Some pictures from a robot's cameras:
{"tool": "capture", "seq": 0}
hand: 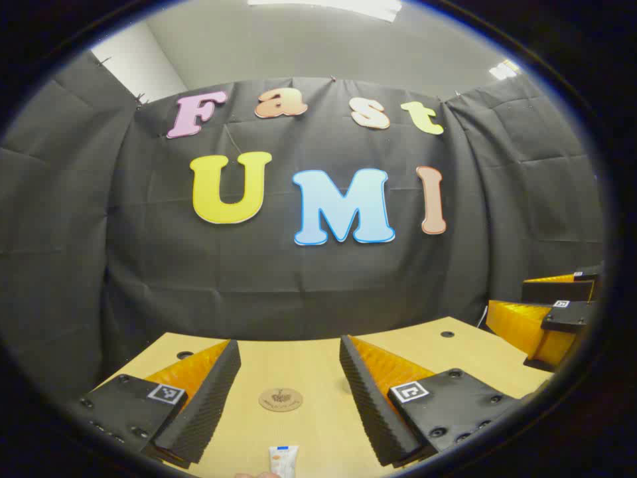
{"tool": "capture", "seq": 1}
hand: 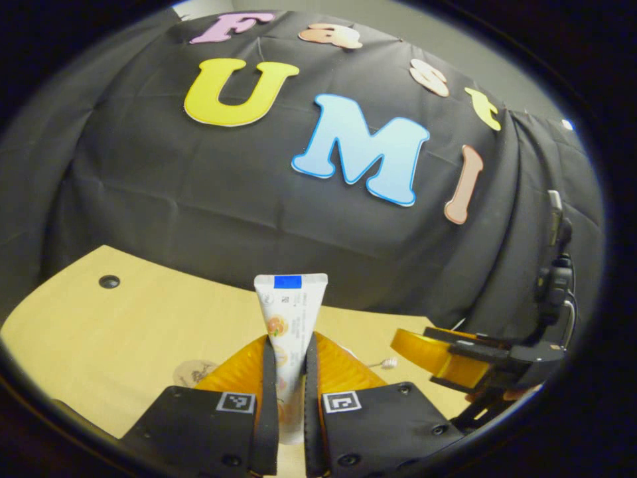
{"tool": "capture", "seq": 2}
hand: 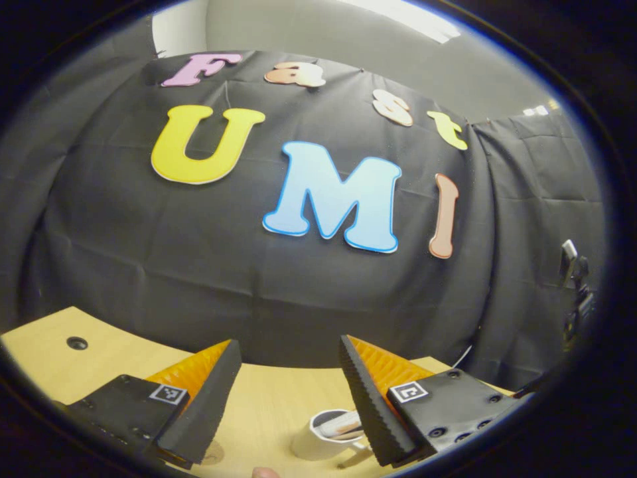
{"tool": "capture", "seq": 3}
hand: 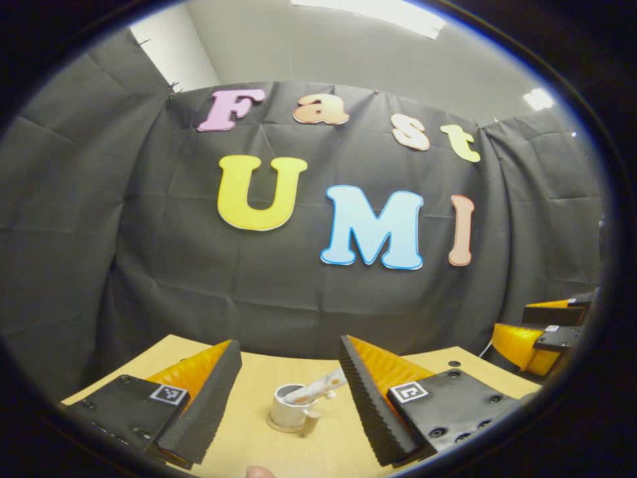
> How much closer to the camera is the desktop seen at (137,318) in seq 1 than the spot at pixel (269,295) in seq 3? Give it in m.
0.439m
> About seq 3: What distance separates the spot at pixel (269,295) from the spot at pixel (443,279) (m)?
about 0.744m
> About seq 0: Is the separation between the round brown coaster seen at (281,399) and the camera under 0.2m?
no
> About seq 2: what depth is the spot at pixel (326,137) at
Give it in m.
about 0.651m
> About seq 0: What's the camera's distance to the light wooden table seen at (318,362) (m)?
about 0.522m
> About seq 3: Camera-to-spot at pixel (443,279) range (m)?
about 0.815m
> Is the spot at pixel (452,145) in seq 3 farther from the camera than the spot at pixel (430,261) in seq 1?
yes
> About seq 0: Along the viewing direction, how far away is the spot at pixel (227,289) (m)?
about 0.753m
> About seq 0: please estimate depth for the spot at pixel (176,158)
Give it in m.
about 0.758m
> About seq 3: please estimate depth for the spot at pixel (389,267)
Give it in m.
about 0.787m
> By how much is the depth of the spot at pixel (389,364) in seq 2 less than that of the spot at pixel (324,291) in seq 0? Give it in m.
0.715m
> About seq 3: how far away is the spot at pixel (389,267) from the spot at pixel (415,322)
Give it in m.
about 0.304m
